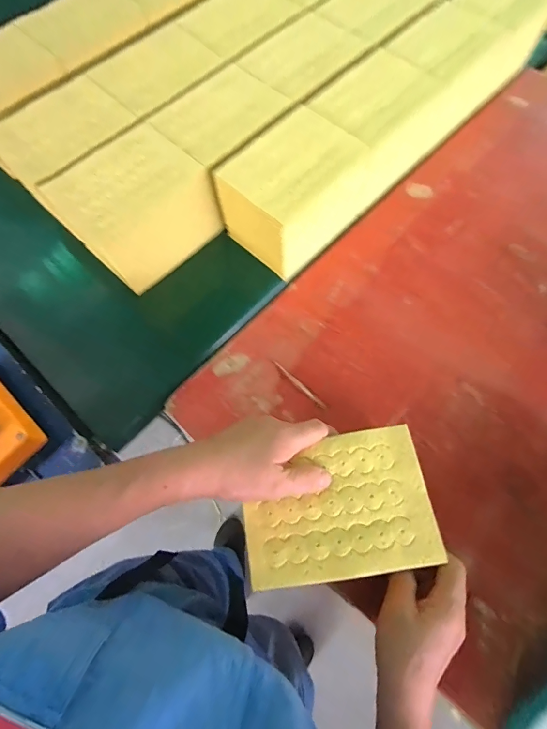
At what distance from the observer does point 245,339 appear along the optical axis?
504 millimetres

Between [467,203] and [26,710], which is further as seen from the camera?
[467,203]

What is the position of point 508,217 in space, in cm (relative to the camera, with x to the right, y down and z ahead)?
(35.2, -22.0, 56.0)

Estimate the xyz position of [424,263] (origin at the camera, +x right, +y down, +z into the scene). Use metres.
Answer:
(0.219, -0.146, 0.542)

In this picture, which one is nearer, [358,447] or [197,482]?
[197,482]

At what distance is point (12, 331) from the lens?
1.625ft

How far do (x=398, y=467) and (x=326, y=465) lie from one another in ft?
0.21

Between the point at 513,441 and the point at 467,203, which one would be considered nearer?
the point at 513,441

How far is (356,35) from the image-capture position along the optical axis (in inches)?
21.71

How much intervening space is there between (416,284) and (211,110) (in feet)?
1.20

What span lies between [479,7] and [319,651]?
1453mm

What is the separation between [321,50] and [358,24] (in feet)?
0.28

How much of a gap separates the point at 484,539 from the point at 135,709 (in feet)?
1.29

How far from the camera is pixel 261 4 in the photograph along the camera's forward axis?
58.8 centimetres

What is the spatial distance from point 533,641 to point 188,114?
721 mm

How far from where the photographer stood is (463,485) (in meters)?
0.45

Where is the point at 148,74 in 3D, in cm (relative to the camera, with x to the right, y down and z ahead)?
(-16.9, -39.1, 50.5)

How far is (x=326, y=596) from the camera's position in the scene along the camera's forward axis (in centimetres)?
111.6

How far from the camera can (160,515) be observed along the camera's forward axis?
3.985 feet

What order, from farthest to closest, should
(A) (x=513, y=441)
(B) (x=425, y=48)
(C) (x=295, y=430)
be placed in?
(B) (x=425, y=48) → (A) (x=513, y=441) → (C) (x=295, y=430)

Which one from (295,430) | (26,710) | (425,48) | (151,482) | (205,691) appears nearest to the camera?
(26,710)

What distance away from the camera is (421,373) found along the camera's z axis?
0.48 m

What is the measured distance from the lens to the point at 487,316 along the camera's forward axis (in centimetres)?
51.0
